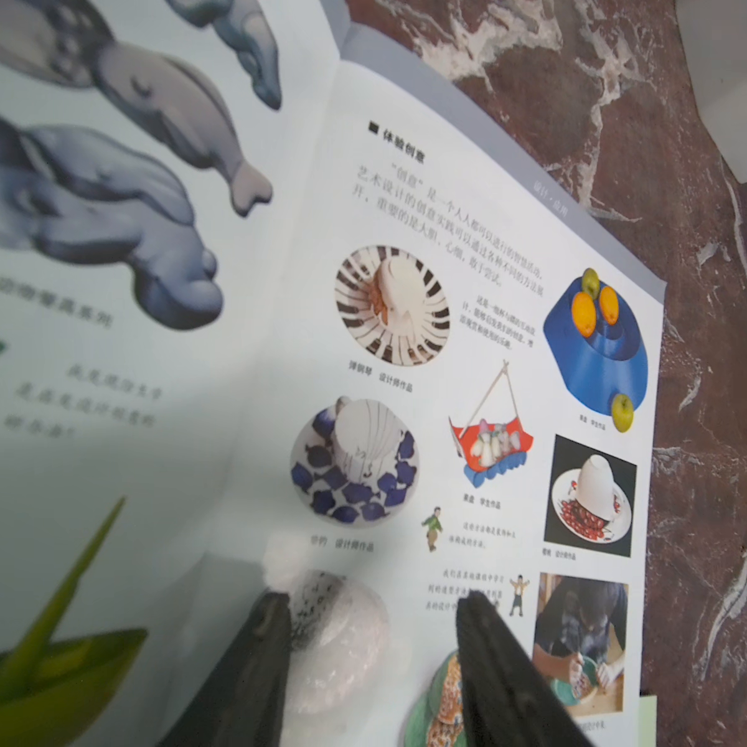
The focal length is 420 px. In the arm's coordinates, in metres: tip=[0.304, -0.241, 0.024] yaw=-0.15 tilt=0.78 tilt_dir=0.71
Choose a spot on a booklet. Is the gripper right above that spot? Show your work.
Booklet: at (217, 330)
Going straight down, the gripper lands at: (342, 587)
Error right in the image ≈ -0.032 m
Error up in the image ≈ 0.060 m
Image right, in the arm's axes = (cos(yaw), sin(yaw)) = (cos(-0.15), sin(-0.15)) = (0.989, -0.149)
Image up, in the arm's axes = (-sin(yaw), cos(yaw)) = (0.149, 0.989)
Move = error right × image right + error up × image up = -0.032 × (0.989, -0.149) + 0.060 × (0.149, 0.989) = (-0.023, 0.064) m
Goal = tip + move = (0.304, -0.241) + (-0.023, 0.064) = (0.281, -0.177) m
Length of the move = √((-0.023)² + 0.064²) = 0.068 m
Lined up (within 0.02 m)? 0.068 ≥ 0.02, so no
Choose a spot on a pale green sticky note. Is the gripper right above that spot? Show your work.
Pale green sticky note: at (648, 698)
Going straight down, the gripper lands at: (342, 587)
Error right in the image ≈ 0.147 m
Error up in the image ≈ -0.072 m
Image right, in the arm's axes = (cos(yaw), sin(yaw)) = (cos(-0.15), sin(-0.15)) = (0.989, -0.149)
Image up, in the arm's axes = (-sin(yaw), cos(yaw)) = (0.149, 0.989)
Move = error right × image right + error up × image up = 0.147 × (0.989, -0.149) + (-0.072) × (0.149, 0.989) = (0.135, -0.093) m
Goal = tip + move = (0.304, -0.241) + (0.135, -0.093) = (0.439, -0.334) m
Length of the move = √(0.135² + (-0.093)²) = 0.164 m
Lined up (within 0.02 m)? 0.164 ≥ 0.02, so no
